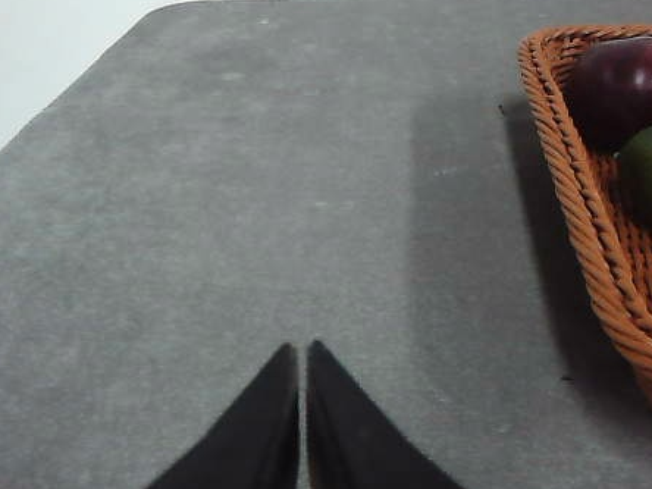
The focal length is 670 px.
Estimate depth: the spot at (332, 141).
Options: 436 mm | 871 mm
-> 436 mm
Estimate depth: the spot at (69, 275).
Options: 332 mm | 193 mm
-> 332 mm
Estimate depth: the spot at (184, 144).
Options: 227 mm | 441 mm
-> 441 mm
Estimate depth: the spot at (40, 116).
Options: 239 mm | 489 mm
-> 489 mm
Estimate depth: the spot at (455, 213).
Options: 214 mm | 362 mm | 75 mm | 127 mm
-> 362 mm
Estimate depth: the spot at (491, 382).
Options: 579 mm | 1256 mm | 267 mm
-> 267 mm
